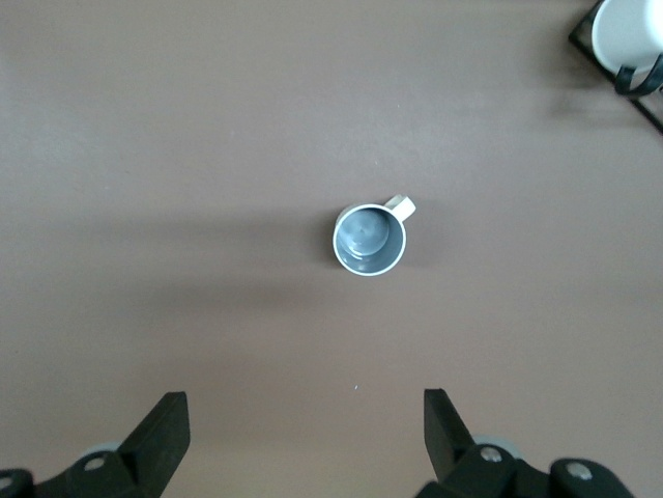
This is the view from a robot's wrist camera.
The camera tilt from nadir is 10°.
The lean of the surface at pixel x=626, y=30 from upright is 3°.
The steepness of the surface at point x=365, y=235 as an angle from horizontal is 4°.
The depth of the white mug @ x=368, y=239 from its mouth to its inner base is 0.067 metres.
